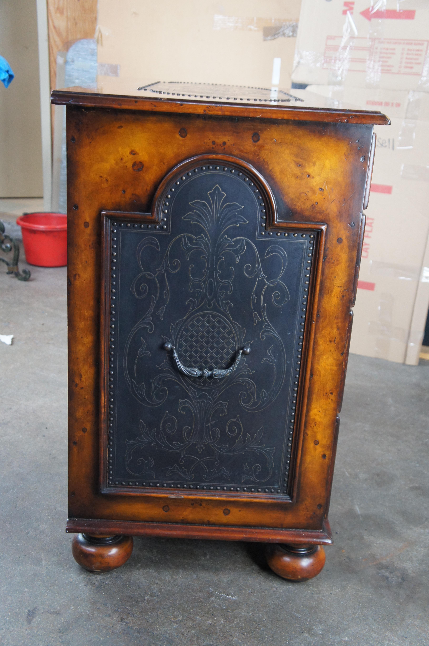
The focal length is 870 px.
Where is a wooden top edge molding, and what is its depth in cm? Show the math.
Location: (219, 108)
Edge pixels: (51, 97), (389, 121)
Apparent size = sqrt((389 - 51)^2 + (121 - 97)^2) = 339 px
Actual size: about 51.6 cm
Distance = focal length * actual size / apparent size = 870 * 51.6 / 339 = 132.4 cm
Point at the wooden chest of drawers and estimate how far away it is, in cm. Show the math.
Location: (207, 316)
Edge pixels: (199, 537), (219, 87)
Apparent size = sqrt((219 - 199)^2 + (537 - 87)^2) = 450 px
Actual size: about 74.4 cm
Distance = focal length * actual size / apparent size = 870 * 74.4 / 450 = 143.8 cm
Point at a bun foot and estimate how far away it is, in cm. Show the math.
Location: (101, 552)
Edge pixels: (72, 552), (132, 552)
Apparent size = 132 - 72 = 60 px
Actual size: about 10.7 cm
Distance = focal length * actual size / apparent size = 870 * 10.7 / 60 = 155.2 cm
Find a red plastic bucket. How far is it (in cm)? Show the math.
Location: (44, 238)
Edge pixels: (36, 213), (53, 266)
Apparent size = sqrt((53 - 36)^2 + (266 - 213)^2) = 56 px
Actual size: about 21.5 cm
Distance = focal length * actual size / apparent size = 870 * 21.5 / 56 = 334.0 cm
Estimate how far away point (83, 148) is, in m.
1.366
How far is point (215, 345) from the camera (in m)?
1.461
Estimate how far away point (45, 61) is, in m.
3.718
